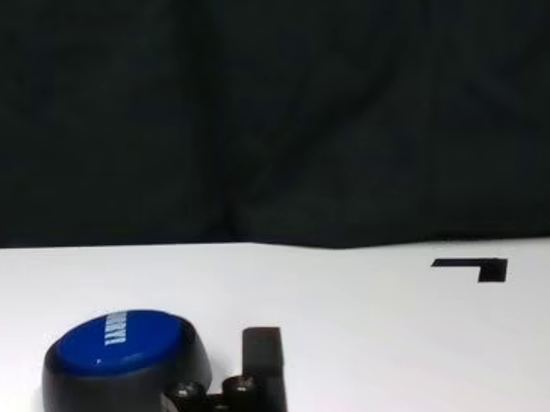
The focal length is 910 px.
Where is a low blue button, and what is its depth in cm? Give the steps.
Location: (118, 343)
Endpoints: (57, 353), (182, 332)
Span in pixels = √((182 − 57)² + (353 − 332)²) = 127 px
True span ≈ 6.4 cm
Depth = focal length × true span ÷ span in pixels = 910 × 6.4 ÷ 127 = 45.9 cm
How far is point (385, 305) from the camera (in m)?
0.547
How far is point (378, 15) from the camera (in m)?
0.591
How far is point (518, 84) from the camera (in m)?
0.572
